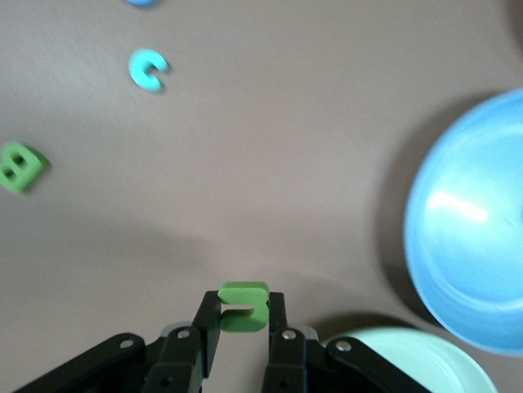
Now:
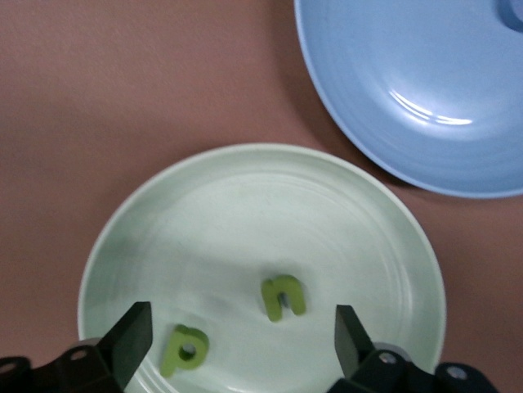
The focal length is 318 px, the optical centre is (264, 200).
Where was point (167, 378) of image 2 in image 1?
out of view
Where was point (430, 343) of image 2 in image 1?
out of view
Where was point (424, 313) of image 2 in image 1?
out of view
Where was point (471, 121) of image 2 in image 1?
out of view
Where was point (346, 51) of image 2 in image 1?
[443, 267]
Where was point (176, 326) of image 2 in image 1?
out of view
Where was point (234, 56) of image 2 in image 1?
[364, 270]
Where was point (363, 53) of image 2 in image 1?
[453, 266]
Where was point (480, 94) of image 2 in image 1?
out of view
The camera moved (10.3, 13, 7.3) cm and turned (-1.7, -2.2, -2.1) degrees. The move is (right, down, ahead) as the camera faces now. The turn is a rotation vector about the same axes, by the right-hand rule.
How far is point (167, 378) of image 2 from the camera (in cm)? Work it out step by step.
Match in image 1: out of view, so can't triangulate
Estimated depth ≈ 19.4 cm
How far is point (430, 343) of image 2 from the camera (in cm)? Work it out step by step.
Match in image 1: out of view, so can't triangulate
Estimated depth ≈ 17.4 cm
